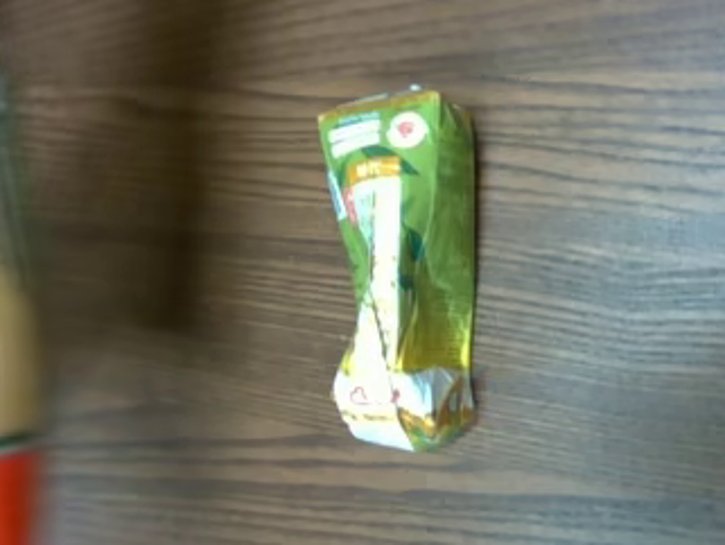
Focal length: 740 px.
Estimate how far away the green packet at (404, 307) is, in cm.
28.8
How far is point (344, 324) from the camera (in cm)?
34.0
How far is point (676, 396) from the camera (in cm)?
28.3
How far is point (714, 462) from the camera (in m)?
0.279
